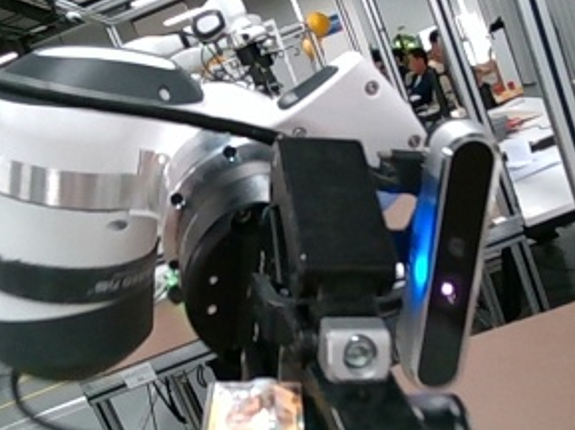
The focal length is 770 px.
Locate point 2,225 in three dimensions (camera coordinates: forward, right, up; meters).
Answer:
(0.368, -0.135, -0.006)

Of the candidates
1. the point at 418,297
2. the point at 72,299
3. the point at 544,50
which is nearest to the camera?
the point at 418,297

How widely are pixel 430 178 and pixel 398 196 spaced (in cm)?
3.3

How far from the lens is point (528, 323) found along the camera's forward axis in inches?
49.86

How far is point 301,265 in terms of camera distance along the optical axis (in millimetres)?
281

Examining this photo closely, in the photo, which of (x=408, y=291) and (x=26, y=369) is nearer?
(x=408, y=291)

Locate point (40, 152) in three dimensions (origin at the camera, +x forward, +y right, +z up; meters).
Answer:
(0.353, -0.111, 0.028)

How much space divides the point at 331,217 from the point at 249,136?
7.7cm

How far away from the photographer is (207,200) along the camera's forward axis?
384mm

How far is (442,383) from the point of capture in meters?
0.334

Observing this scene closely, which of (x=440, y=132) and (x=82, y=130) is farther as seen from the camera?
(x=82, y=130)

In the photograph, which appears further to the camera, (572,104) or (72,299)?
(572,104)

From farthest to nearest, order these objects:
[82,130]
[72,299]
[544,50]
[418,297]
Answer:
[544,50] > [72,299] > [82,130] > [418,297]

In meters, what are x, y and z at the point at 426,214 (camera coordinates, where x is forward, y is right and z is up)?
(0.318, 0.058, 0.000)

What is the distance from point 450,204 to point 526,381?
0.845 meters

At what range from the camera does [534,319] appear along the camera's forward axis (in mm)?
1274

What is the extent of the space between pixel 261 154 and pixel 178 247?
0.217 feet

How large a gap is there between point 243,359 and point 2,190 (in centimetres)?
14.6

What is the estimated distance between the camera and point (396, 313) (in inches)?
13.14

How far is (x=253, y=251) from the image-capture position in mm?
383

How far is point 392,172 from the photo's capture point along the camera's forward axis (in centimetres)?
33.8

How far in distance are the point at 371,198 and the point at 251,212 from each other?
0.091 m

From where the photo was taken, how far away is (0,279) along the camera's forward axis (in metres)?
0.376
